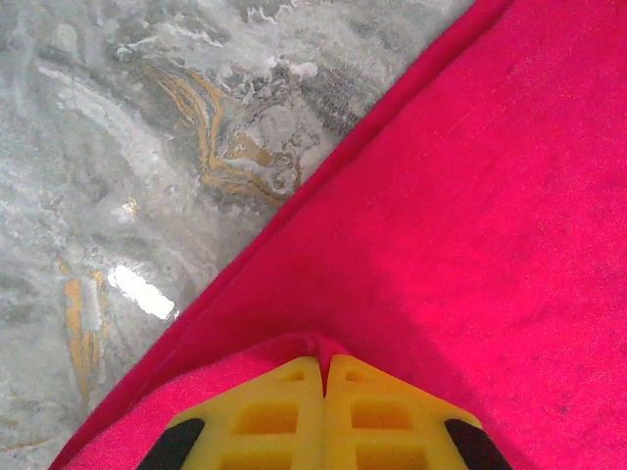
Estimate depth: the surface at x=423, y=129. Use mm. 110
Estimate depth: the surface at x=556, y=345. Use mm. 130
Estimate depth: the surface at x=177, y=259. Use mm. 122
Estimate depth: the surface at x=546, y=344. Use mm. 129
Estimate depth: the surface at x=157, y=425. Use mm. 124
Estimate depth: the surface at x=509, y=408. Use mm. 137
